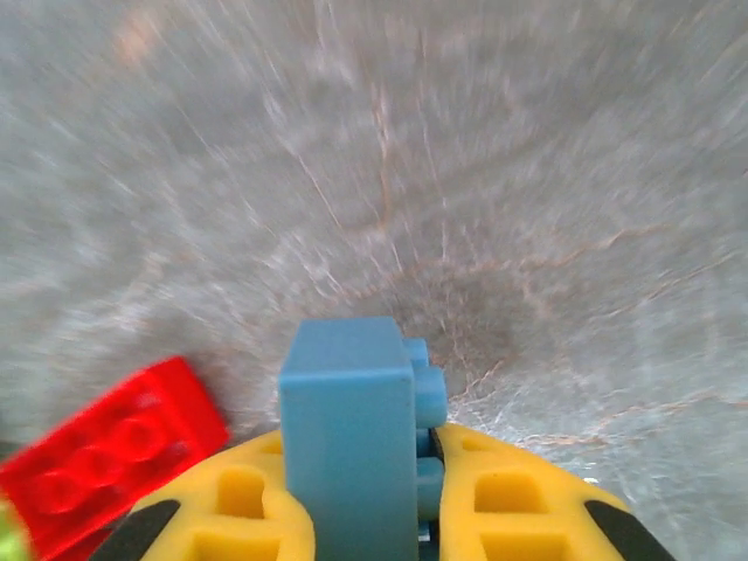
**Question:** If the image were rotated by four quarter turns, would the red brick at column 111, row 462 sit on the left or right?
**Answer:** left

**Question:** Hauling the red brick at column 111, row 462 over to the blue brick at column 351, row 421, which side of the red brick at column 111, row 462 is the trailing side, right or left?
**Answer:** left

